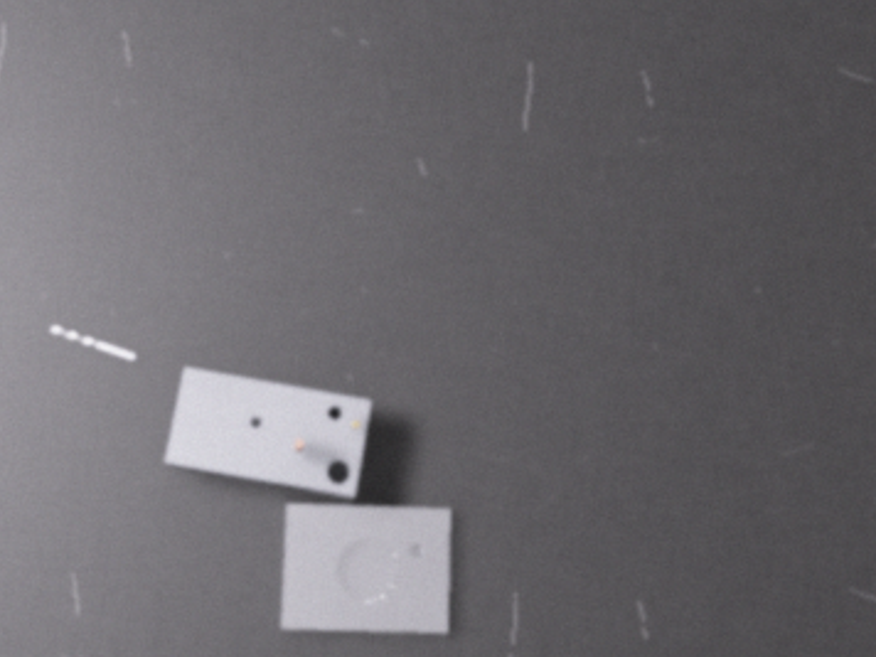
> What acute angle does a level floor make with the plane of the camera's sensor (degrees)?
11
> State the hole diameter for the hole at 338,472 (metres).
0.016
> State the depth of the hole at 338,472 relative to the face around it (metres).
0.024
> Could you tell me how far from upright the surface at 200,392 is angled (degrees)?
90
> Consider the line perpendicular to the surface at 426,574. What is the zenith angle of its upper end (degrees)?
0
